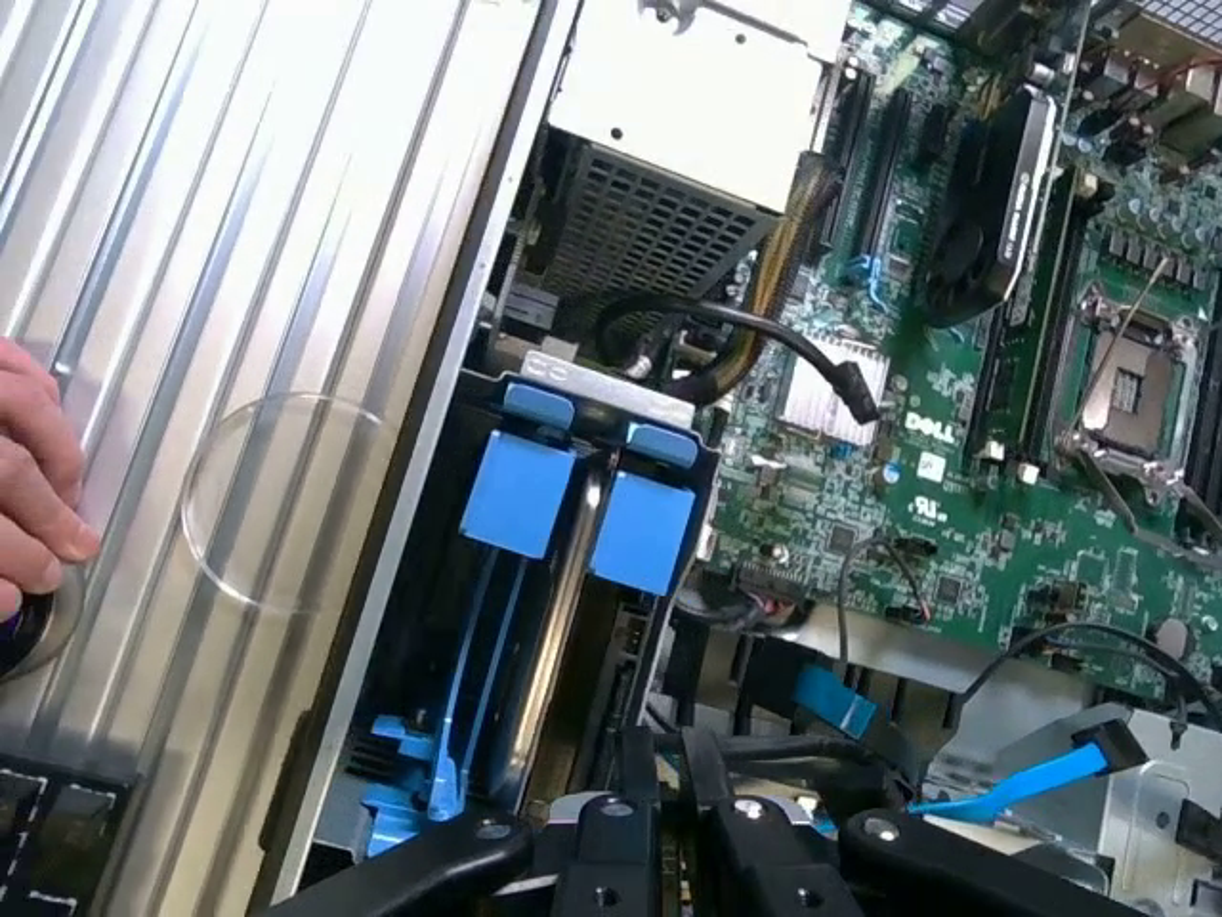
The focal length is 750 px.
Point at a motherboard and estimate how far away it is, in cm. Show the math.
Location: (993, 381)
Endpoints: (961, 641), (1025, 91)
Span in the image = √((1025 - 961)² + (641 - 91)²) = 554 px
Actual span ≈ 23.9 cm
Depth = focal length × actual span / span in the image = 750 × 23.9 / 554 = 32.4 cm
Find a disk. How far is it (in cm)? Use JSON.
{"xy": [640, 530], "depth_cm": 18.2}
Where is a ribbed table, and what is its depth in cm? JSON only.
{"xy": [230, 230], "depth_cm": 32.4}
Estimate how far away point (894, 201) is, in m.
0.360
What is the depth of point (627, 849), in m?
0.096
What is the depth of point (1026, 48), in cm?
32.5
